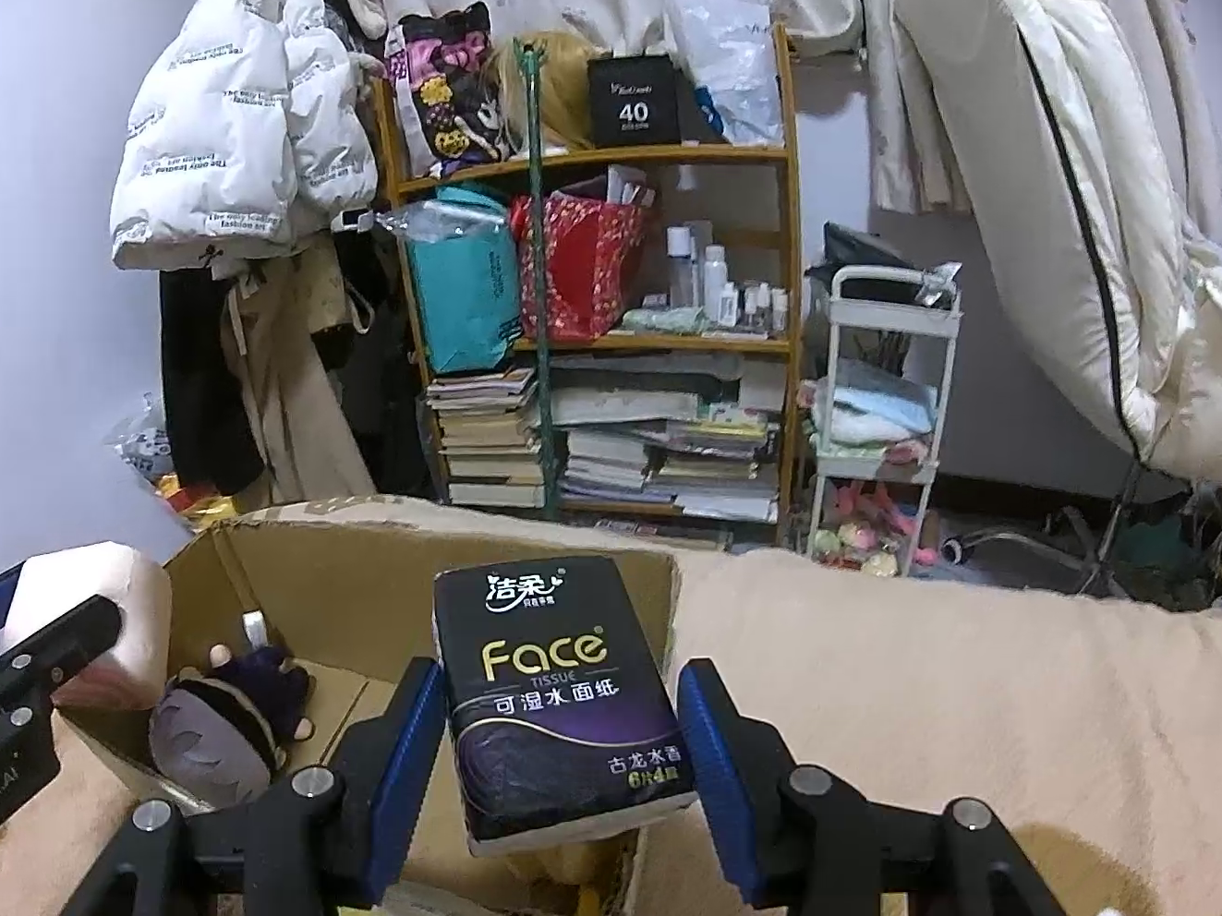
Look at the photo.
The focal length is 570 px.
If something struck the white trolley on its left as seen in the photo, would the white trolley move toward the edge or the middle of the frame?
the edge
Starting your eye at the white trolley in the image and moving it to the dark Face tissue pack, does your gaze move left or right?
left
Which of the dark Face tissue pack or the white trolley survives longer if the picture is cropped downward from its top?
the dark Face tissue pack
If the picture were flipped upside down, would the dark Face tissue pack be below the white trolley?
no
